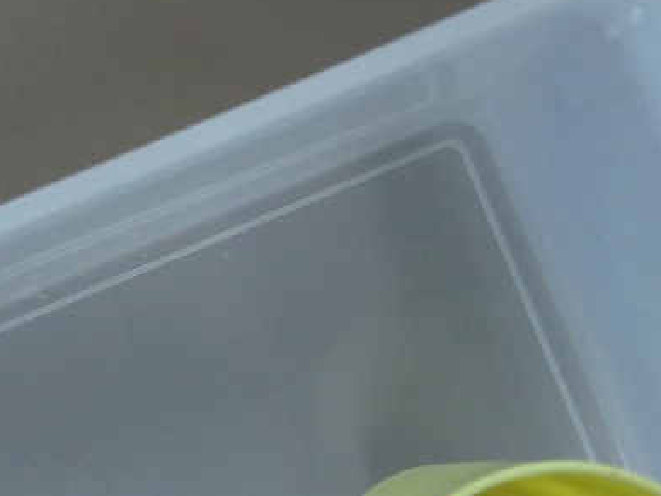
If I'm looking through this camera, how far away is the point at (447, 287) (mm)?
230 mm
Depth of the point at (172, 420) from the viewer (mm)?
226 mm
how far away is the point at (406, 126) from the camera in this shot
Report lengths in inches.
9.0 in
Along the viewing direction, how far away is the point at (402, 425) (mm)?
231 mm
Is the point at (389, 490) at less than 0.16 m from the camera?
No
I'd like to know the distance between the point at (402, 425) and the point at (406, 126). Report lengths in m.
0.085 m
